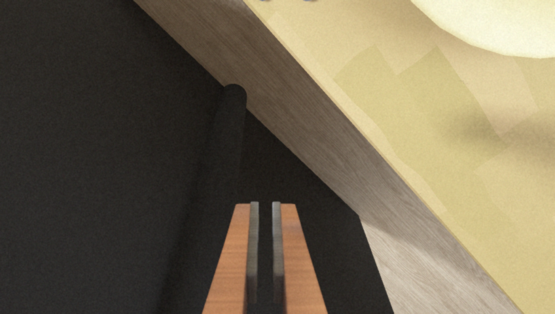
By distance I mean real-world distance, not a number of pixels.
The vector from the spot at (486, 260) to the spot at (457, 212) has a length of 6.5 centimetres.
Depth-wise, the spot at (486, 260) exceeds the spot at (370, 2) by 10.5 centimetres.
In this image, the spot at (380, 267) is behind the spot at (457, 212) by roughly 135.2 centimetres.
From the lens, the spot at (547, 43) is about 17.7 centimetres away.
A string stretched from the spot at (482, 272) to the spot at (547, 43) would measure 180.9 centimetres.
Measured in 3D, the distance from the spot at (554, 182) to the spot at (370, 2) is 19.2 centimetres.
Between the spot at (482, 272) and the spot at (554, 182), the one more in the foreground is the spot at (554, 182).
